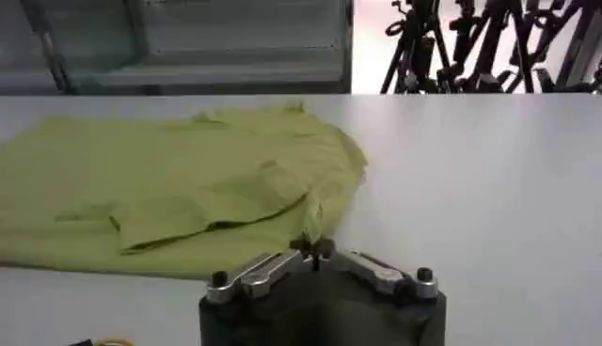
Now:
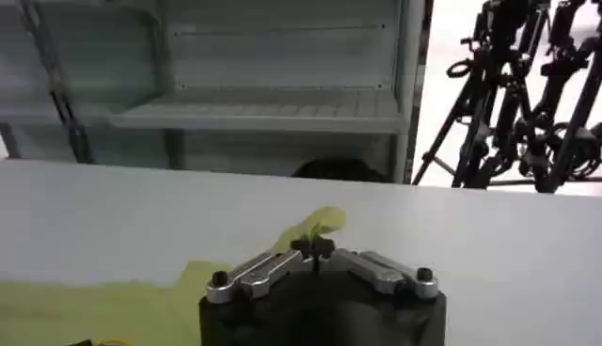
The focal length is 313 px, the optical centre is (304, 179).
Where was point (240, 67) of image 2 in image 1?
[210, 33]
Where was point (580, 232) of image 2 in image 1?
[407, 108]
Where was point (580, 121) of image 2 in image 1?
[486, 69]
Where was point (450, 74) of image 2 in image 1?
[389, 33]
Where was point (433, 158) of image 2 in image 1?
hidden
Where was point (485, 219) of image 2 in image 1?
[359, 106]
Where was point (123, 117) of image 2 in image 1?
[110, 79]
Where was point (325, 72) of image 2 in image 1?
[285, 35]
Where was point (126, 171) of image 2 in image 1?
[130, 100]
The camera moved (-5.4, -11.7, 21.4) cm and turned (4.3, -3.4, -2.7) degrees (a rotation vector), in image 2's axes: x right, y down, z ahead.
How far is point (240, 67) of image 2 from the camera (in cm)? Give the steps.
Match in image 1: (210, 33)
Lens distortion: small
With the camera's turn undone = (210, 33) rotated by (-4.3, 3.4, 2.7) degrees = (239, 59)
Parallax in y = 59 - 67 = -8 px, too small to triangulate
Estimated depth ≈ 119.3 cm
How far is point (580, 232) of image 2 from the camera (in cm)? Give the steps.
Match in image 1: (407, 108)
Lens distortion: small
With the camera's turn undone = (407, 108) rotated by (-4.3, 3.4, 2.7) degrees = (429, 136)
Parallax in x = 429 - 580 = -151 px
Pixels from centre = 429 - 304 = 125 px
Depth = (focal length * move right - pixels from centre * move ahead) / parallax = (313 * (-5.4) - 125 * 21.4) / (-151) = (-1690.2 - 2675) / (-151) = -4365.2 / (-151) = 28.9 cm
